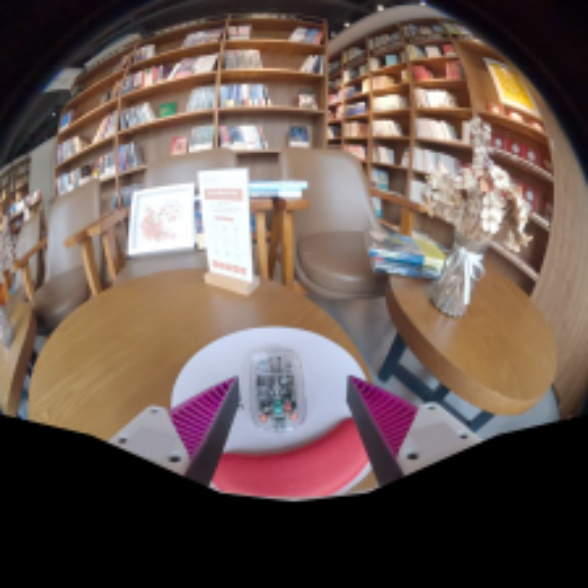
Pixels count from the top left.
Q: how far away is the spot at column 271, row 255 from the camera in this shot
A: 1.222 m
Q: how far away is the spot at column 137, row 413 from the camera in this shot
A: 0.198 m
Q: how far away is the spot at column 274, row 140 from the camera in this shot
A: 1.753 m
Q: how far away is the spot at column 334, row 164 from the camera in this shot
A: 0.997 m
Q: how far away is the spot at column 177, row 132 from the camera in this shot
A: 1.446 m
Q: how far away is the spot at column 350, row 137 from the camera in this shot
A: 2.832 m
